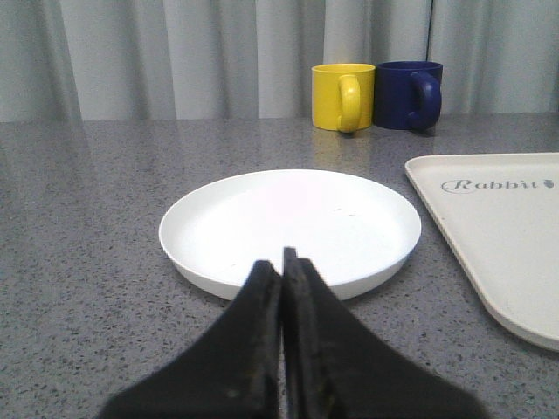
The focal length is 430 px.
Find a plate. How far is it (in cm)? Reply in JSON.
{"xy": [288, 229], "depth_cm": 33.6}
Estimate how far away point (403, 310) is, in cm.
24.2
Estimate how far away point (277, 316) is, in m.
0.10
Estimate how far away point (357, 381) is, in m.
0.06
